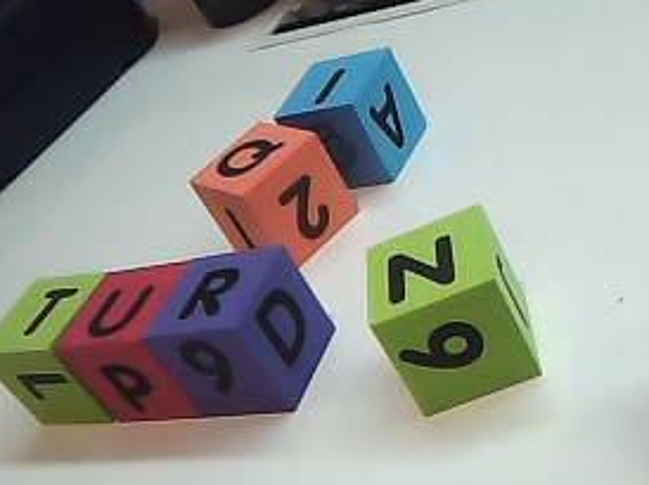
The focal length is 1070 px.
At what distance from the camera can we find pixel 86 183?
75.8 centimetres

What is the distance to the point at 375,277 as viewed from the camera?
0.410m

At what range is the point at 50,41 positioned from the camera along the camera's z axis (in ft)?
2.785

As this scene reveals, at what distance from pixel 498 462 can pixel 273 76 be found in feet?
1.427

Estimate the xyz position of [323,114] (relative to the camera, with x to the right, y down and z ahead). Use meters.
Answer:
(0.000, -0.064, 0.554)

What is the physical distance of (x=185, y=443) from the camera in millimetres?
473

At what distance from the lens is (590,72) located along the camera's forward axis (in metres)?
0.561

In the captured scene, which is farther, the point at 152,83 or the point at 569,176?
the point at 152,83

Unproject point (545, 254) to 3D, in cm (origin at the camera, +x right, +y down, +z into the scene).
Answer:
(9.5, 0.5, 45.8)

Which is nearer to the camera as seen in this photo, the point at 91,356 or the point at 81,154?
the point at 91,356

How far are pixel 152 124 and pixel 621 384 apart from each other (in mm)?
489

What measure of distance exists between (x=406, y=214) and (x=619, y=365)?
17.6 centimetres

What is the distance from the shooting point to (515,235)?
48.0 centimetres

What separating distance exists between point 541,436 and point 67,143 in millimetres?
549

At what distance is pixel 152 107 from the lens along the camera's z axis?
2.674 ft

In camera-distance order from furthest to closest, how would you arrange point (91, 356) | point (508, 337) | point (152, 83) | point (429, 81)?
point (152, 83), point (429, 81), point (91, 356), point (508, 337)

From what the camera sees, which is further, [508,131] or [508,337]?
[508,131]

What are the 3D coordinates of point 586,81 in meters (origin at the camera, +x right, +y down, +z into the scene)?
(0.135, -0.083, 0.557)

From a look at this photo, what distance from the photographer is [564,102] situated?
21.64 inches

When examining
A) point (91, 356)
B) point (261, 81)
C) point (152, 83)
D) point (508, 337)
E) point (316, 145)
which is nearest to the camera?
point (508, 337)

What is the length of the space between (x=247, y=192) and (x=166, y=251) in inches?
4.73

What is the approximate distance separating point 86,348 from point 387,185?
0.589 feet

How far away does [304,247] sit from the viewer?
54.3cm
